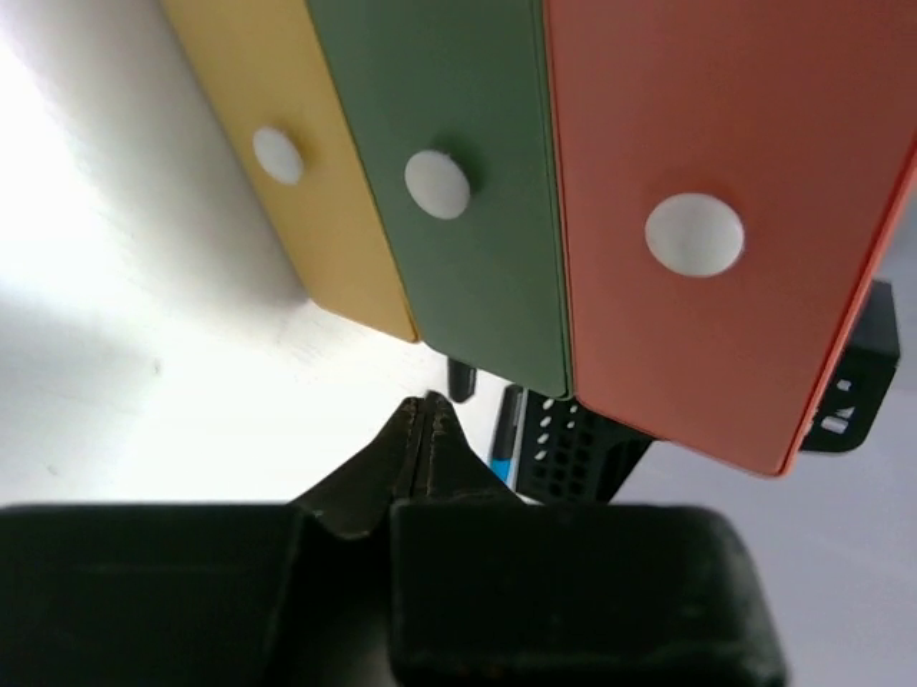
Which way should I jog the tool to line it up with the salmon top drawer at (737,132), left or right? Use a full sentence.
In the photo, the salmon top drawer at (737,132) is found to the right of the gripper.
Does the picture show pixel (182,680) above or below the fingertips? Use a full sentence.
In the picture, pixel (182,680) is below the fingertips.
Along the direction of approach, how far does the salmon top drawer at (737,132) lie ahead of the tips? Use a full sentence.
Looking down the gripper's axis, the fingertips are behind the salmon top drawer at (737,132) by 0.024 metres.
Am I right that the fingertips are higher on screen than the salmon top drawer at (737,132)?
No.
